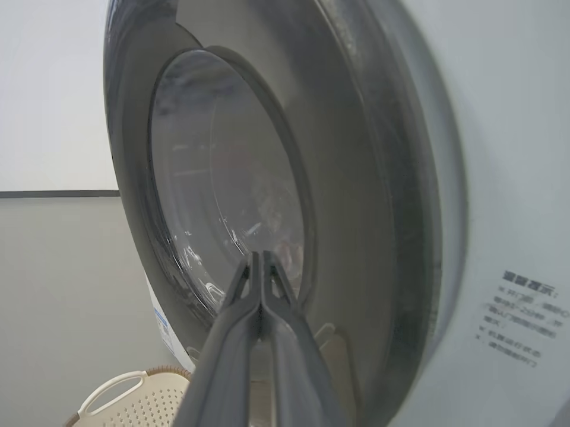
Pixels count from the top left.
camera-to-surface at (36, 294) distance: 76.7 centimetres
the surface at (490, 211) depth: 12.2 centimetres
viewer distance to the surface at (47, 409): 49.4 centimetres
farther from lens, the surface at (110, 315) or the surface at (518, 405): the surface at (110, 315)
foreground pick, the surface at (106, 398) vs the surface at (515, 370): the surface at (515, 370)
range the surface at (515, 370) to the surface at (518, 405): 1.8 centimetres
